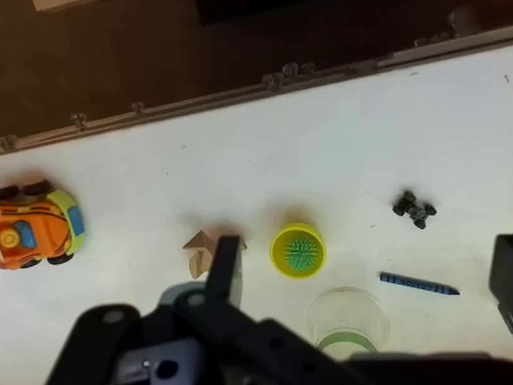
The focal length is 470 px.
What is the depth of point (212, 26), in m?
1.203
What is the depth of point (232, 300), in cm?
12.8
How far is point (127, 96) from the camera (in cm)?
130.3
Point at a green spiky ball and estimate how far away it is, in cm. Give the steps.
Position in the image: (302, 248)
Endpoints: (285, 254), (318, 254)
Apparent size = 318 - 285 = 33 px
Actual size ≈ 3.4 cm
Depth = focal length * actual size / apparent size = 470 * 3.4 / 33 = 48.4 cm
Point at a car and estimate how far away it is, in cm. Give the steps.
Position in the image: (27, 225)
Endpoints: (21, 187), (34, 265)
Apparent size = sqrt((34 - 21)^2 + (265 - 187)^2) = 79 px
Actual size ≈ 9.1 cm
Depth = focal length * actual size / apparent size = 470 * 9.1 / 79 = 54.1 cm
